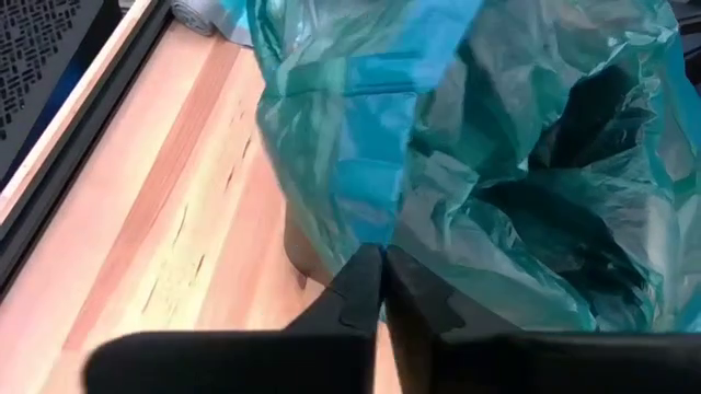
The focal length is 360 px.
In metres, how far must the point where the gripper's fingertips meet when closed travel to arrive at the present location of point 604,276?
0.146

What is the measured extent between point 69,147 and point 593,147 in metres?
0.415

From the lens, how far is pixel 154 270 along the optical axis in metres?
0.314

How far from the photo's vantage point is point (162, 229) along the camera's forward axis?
328 millimetres

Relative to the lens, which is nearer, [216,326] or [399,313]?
[399,313]

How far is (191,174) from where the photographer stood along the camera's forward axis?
35.5 cm

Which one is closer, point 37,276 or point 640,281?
point 640,281

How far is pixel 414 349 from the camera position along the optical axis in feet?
0.241

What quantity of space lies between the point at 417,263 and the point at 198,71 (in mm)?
396

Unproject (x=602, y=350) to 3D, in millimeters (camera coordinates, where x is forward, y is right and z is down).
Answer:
(35, 25, 15)

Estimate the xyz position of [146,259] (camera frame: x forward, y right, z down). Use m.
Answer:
(0.315, -0.185, 0.053)

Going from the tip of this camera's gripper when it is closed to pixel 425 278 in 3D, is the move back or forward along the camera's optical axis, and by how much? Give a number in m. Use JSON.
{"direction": "back", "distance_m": 0.029}

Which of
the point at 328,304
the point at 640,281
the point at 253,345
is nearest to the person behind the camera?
the point at 253,345

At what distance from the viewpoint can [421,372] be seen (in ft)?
0.230

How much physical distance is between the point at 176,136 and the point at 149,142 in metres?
0.026

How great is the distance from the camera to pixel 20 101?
50.6 centimetres

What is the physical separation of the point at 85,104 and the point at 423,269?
0.380 metres

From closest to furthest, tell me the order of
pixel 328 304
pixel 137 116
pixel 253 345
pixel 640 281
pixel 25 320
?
pixel 253 345
pixel 328 304
pixel 640 281
pixel 25 320
pixel 137 116

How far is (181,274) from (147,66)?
9.06 inches

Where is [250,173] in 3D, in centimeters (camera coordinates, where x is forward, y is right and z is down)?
(37.6, -10.9, -2.8)

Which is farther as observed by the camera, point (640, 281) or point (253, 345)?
point (640, 281)

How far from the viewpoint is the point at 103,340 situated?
0.933ft

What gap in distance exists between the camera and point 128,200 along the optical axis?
1.073ft

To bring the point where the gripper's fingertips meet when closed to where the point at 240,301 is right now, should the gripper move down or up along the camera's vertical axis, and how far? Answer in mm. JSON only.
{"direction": "down", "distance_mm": 75}

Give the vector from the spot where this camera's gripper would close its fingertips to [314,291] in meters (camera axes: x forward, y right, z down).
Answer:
(0.245, -0.048, 0.072)

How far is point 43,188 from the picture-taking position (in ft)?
0.970

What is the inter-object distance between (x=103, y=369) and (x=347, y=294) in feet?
0.142
